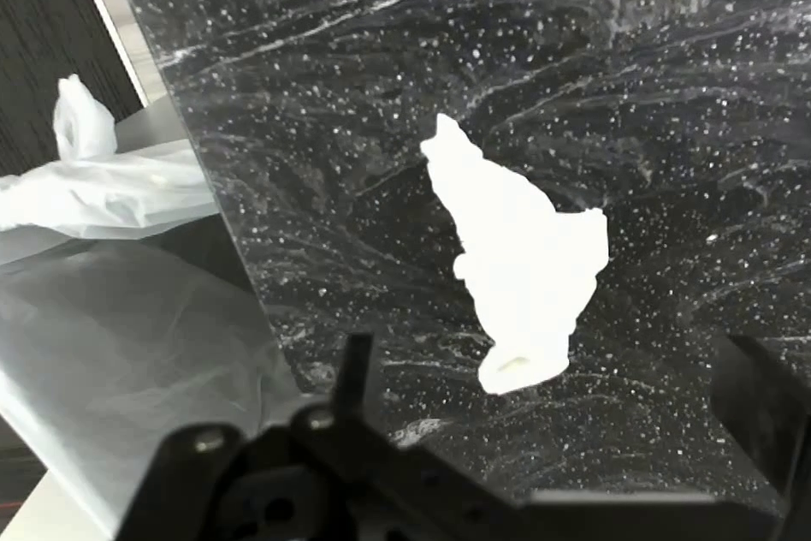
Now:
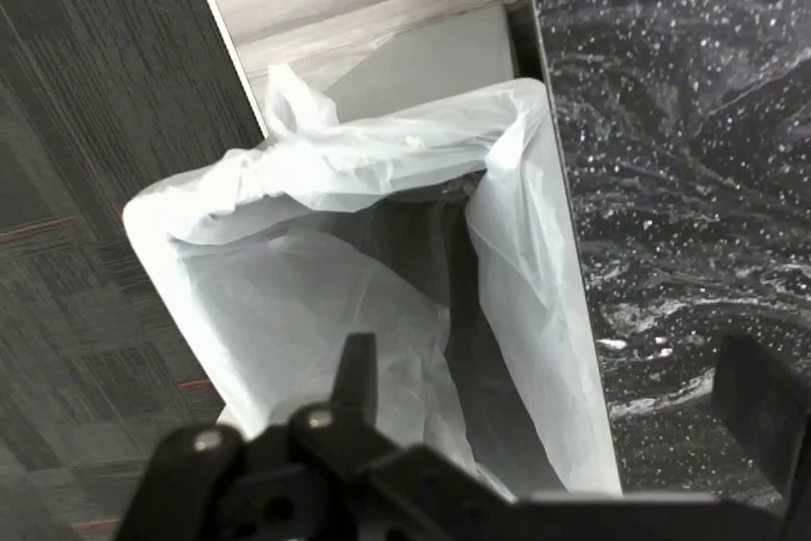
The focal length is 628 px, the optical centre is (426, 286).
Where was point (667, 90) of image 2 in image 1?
[312, 171]
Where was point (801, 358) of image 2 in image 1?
[490, 415]
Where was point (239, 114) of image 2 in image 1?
[124, 98]
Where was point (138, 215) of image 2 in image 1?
out of view
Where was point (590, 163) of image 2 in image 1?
[255, 234]
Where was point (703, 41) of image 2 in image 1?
[335, 129]
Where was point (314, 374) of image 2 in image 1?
[114, 393]
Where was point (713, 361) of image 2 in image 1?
[414, 414]
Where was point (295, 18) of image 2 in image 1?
hidden
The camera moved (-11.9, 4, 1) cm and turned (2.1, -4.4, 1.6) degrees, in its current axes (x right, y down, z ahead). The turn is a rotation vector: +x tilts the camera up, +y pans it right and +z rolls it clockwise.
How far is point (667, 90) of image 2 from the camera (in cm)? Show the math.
Same point in image 1: (312, 171)
Lens distortion: small
With the camera's turn undone = (312, 171) rotated by (-2.1, 4.4, -1.6) degrees = (359, 198)
Disparity in x = 359 - 667 = -308 px
Pixels from centre = 359 - 426 = -67 px
Depth = (focal length · move right - pixels from centre · move ahead) / disparity = (628 · (-11.9) - (-67) · 1) / (-308) = (-7473.2 - (-67)) / (-308) = -7406.2 / (-308) = 24.0 cm
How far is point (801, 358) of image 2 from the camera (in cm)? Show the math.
Same point in image 1: (490, 415)
Lens distortion: small
With the camera's turn undone = (490, 415) rotated by (-2.1, 4.4, -1.6) degrees = (544, 438)
Disparity in x = 544 - 801 = -257 px
Pixels from centre = 544 - 426 = 118 px
Depth = (focal length · move right - pixels from centre · move ahead) / disparity = (628 · (-11.9) - 118 · 1) / (-257) = (-7473.2 - 118) / (-257) = -7591.2 / (-257) = 29.5 cm
